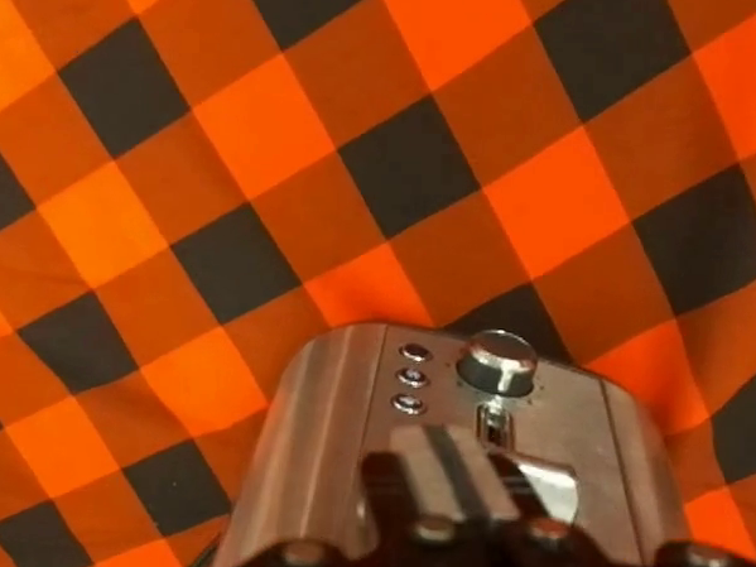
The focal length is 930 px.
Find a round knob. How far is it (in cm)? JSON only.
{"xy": [497, 359], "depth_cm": 32.4}
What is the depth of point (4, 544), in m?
0.47
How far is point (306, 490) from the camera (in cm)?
27.7
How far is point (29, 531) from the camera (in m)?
0.47
